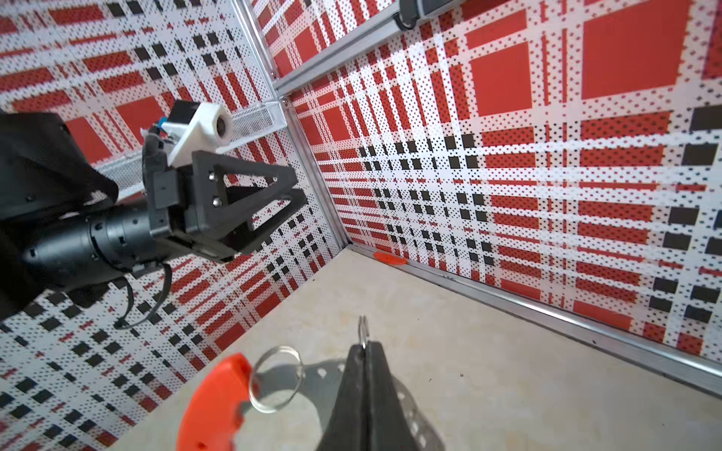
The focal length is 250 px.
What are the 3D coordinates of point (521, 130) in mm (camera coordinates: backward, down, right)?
(-337, -113, 208)

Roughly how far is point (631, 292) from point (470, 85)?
0.353 m

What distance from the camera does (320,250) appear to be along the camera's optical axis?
0.825 m

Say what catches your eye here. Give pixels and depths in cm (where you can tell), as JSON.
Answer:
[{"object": "small orange-red strip", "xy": [389, 258], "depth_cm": 69.3}, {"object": "plain silver split ring", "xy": [277, 379]}]

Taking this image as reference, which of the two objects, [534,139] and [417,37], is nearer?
[534,139]

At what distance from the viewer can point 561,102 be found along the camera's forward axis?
0.957 feet

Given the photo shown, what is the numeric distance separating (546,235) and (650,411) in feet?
0.702

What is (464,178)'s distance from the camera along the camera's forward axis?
439 millimetres

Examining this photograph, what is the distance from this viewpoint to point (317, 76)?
502 mm

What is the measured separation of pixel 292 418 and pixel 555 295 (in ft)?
1.590

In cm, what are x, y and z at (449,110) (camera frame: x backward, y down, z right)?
(-39.0, -15.9, 13.0)

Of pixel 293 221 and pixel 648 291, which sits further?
pixel 293 221

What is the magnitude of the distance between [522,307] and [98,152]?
32.53 inches

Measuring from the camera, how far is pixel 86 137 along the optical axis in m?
0.467

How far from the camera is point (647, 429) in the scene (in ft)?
0.892

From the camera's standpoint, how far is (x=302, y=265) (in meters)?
0.791

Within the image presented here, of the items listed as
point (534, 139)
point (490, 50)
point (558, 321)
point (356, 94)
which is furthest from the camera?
point (356, 94)

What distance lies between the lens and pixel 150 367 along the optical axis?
1.878ft
